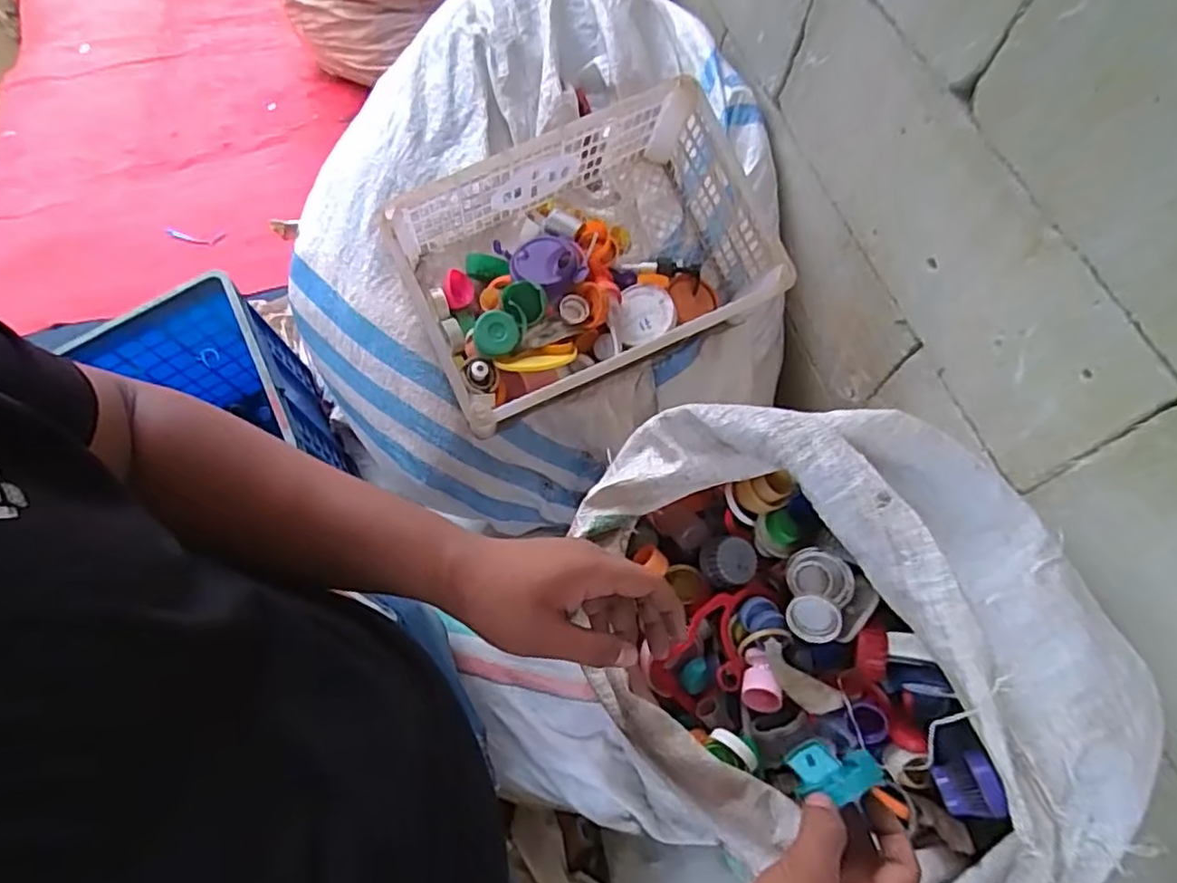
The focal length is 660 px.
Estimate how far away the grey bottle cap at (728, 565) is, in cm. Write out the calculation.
Edges: (698, 561), (758, 561)
Physical span ≈ 5.3 cm
Apparent span = 758 − 698 = 60 px
Distance from the camera = focal length × physical span / apparent span = 660 × 5.3 / 60 = 58.3 cm
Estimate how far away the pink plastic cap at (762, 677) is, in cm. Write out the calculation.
Edges: (762, 648), (762, 713)
Physical span ≈ 5.4 cm
Apparent span = 713 − 648 = 65 px
Distance from the camera = focal length × physical span / apparent span = 660 × 5.4 / 65 = 54.8 cm
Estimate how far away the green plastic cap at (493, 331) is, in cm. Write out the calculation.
Edges: (471, 334), (522, 334)
Physical span ≈ 6.2 cm
Apparent span = 522 − 471 = 51 px
Distance from the camera = focal length × physical span / apparent span = 660 × 6.2 / 51 = 80.2 cm
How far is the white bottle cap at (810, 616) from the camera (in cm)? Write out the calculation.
Edges: (785, 618), (843, 619)
Physical span ≈ 4.7 cm
Apparent span = √((843 − 785)² + (619 − 618)²) = 58 px
Distance from the camera = focal length × physical span / apparent span = 660 × 4.7 / 58 = 53.5 cm
